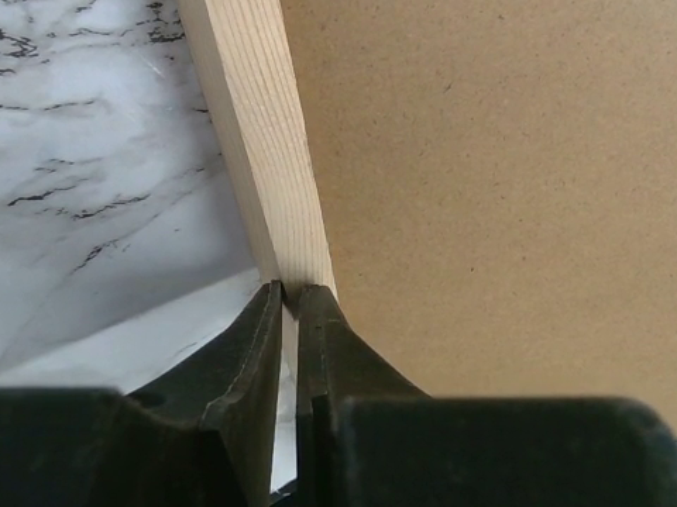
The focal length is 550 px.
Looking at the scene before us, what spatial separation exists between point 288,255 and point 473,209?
64mm

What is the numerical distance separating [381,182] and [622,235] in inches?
3.73

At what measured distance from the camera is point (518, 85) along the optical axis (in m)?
0.151

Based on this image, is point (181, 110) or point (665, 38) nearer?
point (181, 110)

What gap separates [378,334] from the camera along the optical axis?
0.626 feet

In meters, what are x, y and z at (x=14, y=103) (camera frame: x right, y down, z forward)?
(-0.064, -0.030, 0.105)

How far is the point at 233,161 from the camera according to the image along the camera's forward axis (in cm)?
12.9

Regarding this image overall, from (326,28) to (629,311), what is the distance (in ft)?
0.536

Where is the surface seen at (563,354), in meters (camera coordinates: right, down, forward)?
(0.088, 0.040, 0.222)

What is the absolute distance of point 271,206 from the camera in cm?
12.8

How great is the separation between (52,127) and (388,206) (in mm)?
91

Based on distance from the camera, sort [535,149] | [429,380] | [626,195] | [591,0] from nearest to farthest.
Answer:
[591,0] < [535,149] < [626,195] < [429,380]

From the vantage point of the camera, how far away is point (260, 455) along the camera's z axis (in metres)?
0.087

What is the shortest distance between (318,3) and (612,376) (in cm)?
20.1

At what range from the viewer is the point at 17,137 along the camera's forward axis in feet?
0.355

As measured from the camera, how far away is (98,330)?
0.143 meters

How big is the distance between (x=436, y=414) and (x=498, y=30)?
131 mm

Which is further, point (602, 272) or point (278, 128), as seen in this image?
point (602, 272)

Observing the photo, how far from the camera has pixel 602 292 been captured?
0.206m

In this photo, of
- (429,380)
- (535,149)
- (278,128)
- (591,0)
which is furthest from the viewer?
(429,380)

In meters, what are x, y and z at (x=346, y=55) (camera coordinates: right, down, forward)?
(0.002, -0.049, 0.134)

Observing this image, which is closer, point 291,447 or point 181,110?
point 181,110

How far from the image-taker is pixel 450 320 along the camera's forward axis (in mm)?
193
